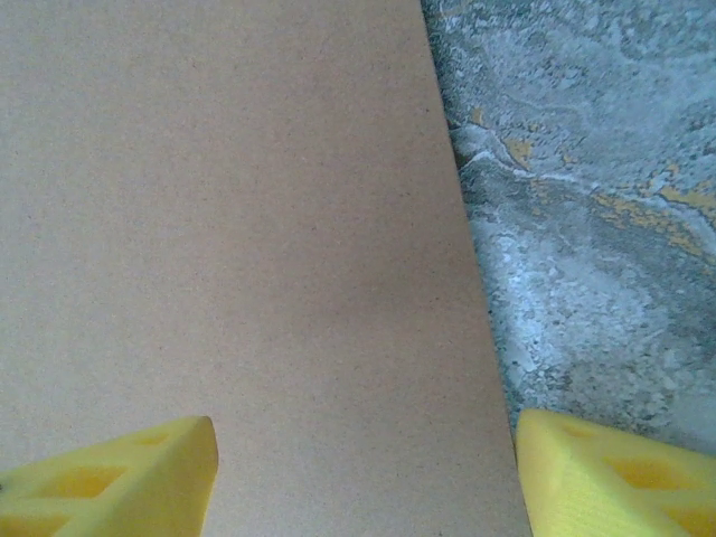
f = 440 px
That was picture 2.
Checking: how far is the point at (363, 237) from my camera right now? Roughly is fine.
109 millimeters
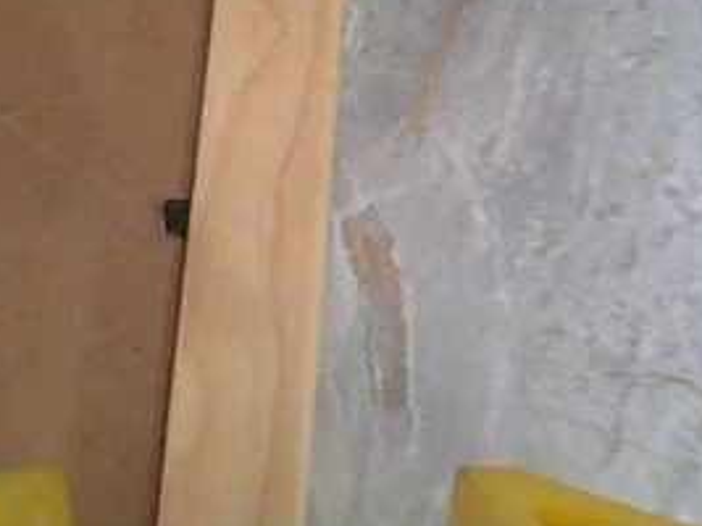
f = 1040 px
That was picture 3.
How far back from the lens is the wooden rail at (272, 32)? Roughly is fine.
122 millimeters
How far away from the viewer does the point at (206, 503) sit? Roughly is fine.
114 millimeters
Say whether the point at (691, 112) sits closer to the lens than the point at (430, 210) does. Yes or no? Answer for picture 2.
yes
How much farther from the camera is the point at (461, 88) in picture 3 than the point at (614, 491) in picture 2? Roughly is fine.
72 millimeters
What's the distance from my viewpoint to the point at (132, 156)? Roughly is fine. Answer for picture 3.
126 millimeters
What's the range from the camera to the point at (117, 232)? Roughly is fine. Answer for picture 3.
125 millimeters
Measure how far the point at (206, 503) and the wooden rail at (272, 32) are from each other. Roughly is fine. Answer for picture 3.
54 millimeters
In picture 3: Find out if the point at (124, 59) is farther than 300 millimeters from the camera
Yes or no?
no
